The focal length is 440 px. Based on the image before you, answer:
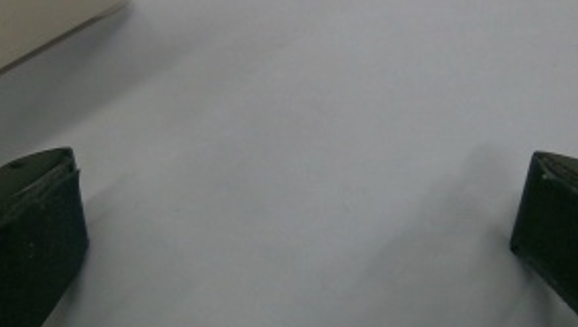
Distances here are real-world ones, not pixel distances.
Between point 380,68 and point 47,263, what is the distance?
91 mm

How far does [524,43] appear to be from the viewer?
0.13 m

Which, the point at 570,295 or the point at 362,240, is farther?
the point at 362,240

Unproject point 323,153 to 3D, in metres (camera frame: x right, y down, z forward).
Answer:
(0.008, -0.002, 0.108)

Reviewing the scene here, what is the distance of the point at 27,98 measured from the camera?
10.8 cm

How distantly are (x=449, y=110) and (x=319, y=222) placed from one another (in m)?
0.05

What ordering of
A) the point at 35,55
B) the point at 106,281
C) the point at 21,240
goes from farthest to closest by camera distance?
the point at 35,55 → the point at 106,281 → the point at 21,240

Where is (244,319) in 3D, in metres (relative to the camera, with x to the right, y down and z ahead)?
(-0.009, 0.032, 0.089)

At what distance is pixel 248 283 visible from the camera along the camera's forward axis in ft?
0.30

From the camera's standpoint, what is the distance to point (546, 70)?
0.407 feet

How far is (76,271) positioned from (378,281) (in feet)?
0.21

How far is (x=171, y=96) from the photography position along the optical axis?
0.11 meters

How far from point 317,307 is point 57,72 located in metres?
0.09

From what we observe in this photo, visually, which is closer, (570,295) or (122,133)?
(570,295)

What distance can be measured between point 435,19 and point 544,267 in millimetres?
78

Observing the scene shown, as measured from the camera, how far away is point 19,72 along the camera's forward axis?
0.11 m

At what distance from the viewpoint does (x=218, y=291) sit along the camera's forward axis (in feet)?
0.30

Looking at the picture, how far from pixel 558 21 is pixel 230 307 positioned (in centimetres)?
12.3

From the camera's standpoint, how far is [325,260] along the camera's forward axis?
0.315 feet

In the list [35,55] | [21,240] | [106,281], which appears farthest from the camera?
[35,55]

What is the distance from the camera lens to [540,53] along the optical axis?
0.13 m

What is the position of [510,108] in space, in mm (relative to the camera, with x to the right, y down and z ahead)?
(58, -14, 117)

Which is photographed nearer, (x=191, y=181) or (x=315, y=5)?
(x=191, y=181)
